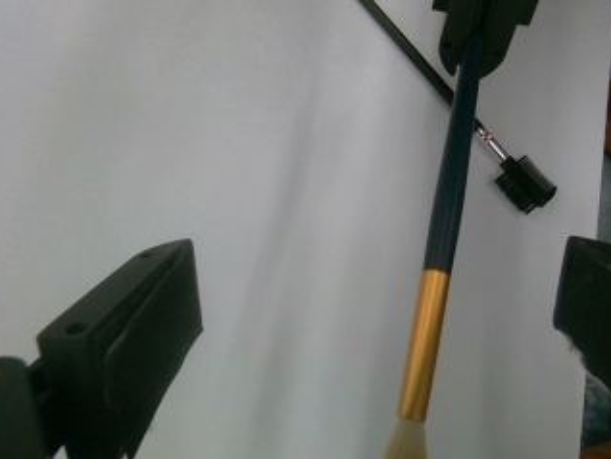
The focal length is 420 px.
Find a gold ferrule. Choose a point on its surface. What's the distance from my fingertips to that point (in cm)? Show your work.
Where the fingertips would meet: at (372, 257), depth ≈ 11.4 cm
Gold ferrule: at (427, 321), depth ≈ 10.7 cm
Forward = object depth − fingertip depth = 10.7 − 11.4 = -0.7 cm
Right of the fingertips ≈ 1.4 cm
Down from the fingertips ≈ 1.6 cm
Total distance = √(forward² + right² + down²) = √((-0.7)² + 1.4² + 1.6²) = 2.2 cm
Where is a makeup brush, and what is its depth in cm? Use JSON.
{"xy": [523, 185], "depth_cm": 20.7}
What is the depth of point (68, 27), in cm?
20.5
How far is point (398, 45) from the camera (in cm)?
22.3
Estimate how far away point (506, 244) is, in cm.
20.3
